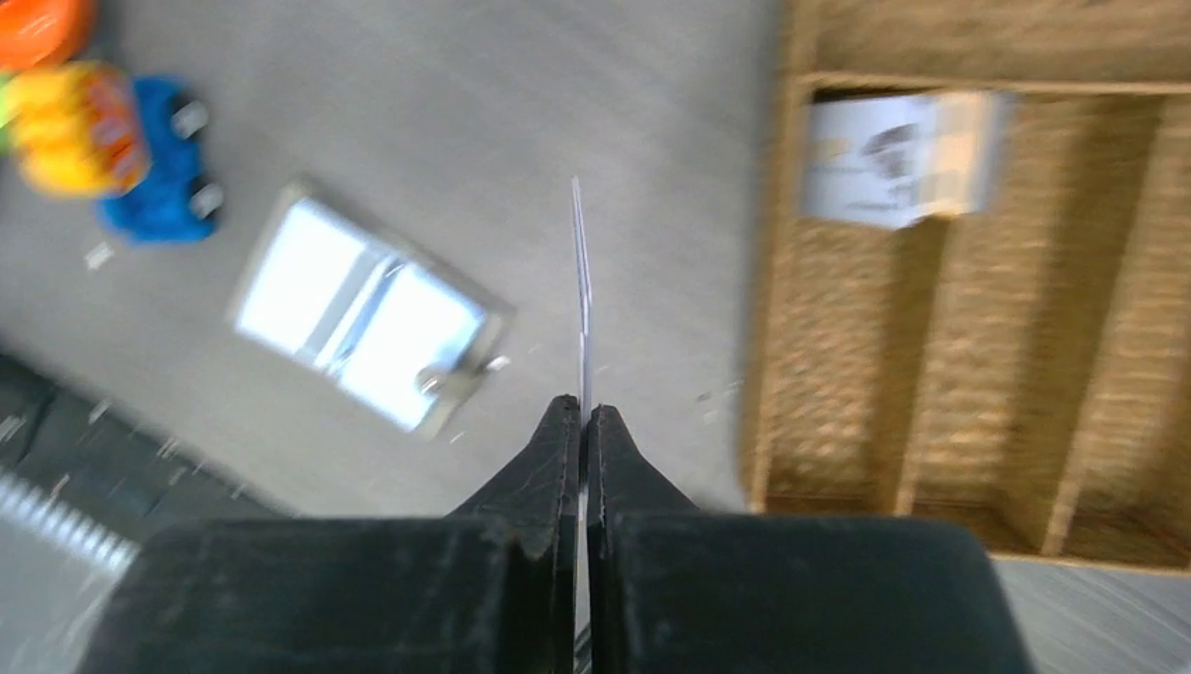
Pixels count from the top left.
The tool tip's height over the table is 23.5 cm.
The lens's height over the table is 37.3 cm.
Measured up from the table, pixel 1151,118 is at 4.3 cm.
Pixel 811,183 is 3.8 cm above the table.
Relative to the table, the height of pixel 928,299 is 4.2 cm.
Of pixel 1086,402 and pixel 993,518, pixel 993,518 is lower.
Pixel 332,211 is 0.0 cm above the table.
